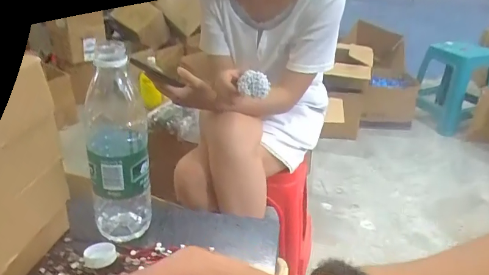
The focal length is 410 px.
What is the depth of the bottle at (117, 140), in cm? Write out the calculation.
Edge pixels: (110, 39), (120, 243)
True span ≈ 22.4 cm
Span in the image = √((120 - 110)² + (243 - 39)²) = 204 px
Depth = focal length × true span / span in the image = 410 × 22.4 / 204 = 45.0 cm
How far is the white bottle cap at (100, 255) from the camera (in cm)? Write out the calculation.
Edge pixels: (83, 255), (117, 255)
True span ≈ 3.7 cm
Span in the image = 117 - 83 = 34 px
Depth = focal length × true span / span in the image = 410 × 3.7 / 34 = 44.6 cm
